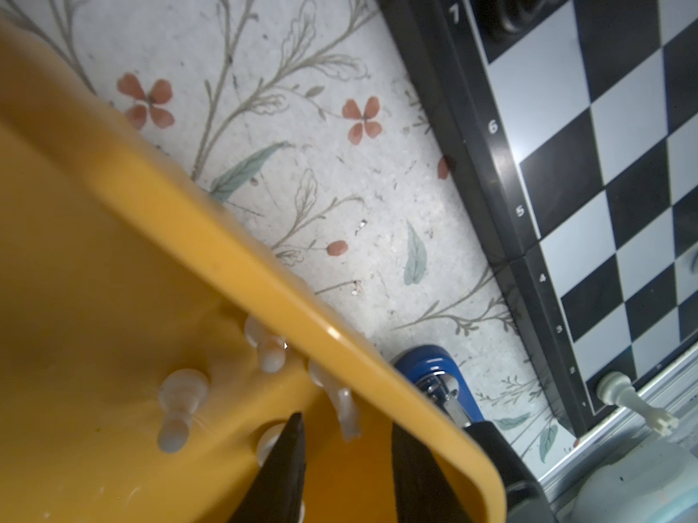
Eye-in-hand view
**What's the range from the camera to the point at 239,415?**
4.6 inches.

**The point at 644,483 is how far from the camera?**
8.0 inches.

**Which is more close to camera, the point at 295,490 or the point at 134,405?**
The point at 295,490.

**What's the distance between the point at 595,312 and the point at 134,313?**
7.6 inches.

